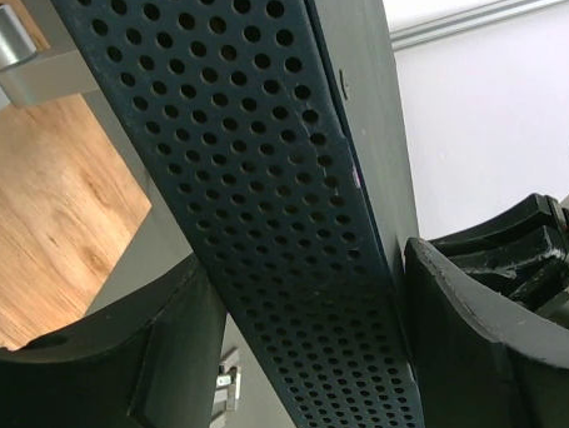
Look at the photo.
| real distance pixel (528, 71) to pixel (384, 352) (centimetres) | 89.1 |
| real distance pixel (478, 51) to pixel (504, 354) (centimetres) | 94.2 |
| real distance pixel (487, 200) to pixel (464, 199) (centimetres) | 4.0 |
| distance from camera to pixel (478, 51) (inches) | 34.8 |
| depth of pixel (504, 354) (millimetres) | 67 |
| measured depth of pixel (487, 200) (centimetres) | 87.1 |
